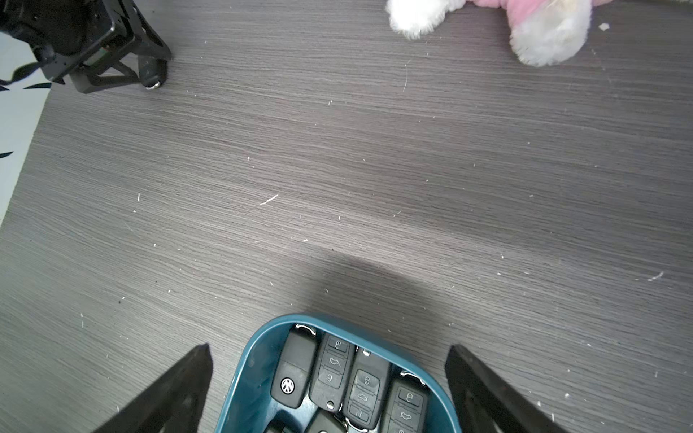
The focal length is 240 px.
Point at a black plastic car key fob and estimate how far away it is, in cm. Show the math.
Location: (408, 400)
Endpoints: (386, 404), (426, 410)
Size in pixels = √((426 - 386)² + (410 - 404)²) = 40 px
True size ≈ 3.1 cm
Distance from the camera = focal length · true size / size in pixels = 240 · 3.1 / 40 = 18.6 cm
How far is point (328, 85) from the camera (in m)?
0.279
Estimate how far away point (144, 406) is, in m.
0.064
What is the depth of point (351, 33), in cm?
28.1
